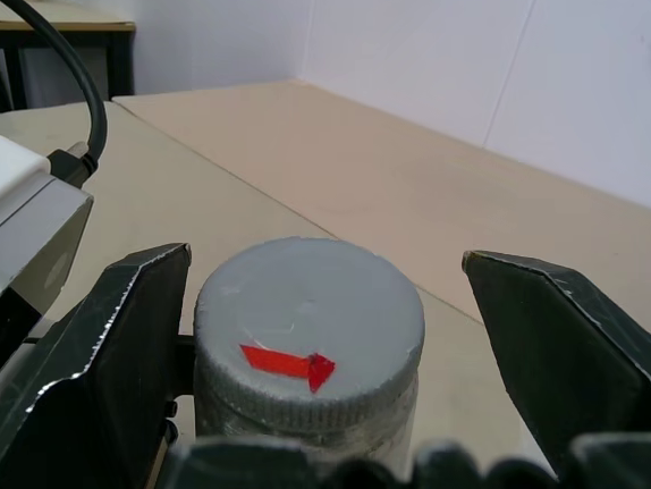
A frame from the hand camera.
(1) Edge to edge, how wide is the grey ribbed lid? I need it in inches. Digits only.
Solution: 1.6
